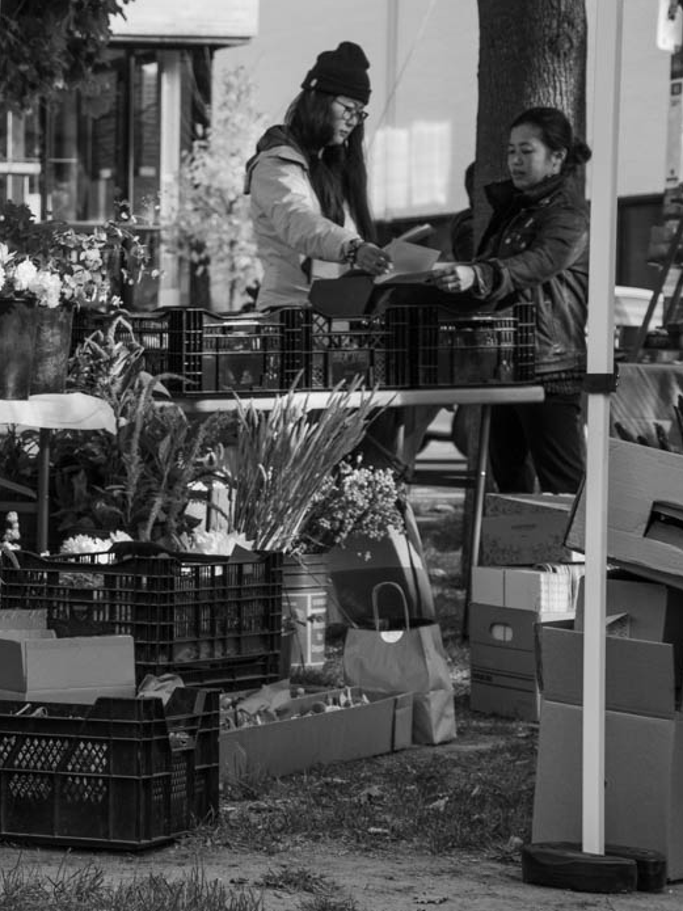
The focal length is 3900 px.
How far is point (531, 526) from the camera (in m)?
13.718
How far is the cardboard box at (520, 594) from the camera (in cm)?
1222.0
